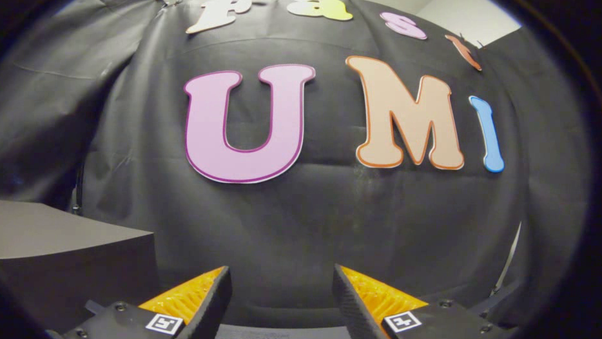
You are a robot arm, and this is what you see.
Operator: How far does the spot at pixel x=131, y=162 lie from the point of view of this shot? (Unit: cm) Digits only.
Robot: 37.4
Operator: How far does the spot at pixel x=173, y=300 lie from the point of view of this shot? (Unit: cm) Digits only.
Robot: 7.3
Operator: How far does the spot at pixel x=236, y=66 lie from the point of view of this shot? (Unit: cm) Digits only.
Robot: 42.8
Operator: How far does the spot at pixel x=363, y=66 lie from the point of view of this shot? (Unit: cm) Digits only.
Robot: 40.9
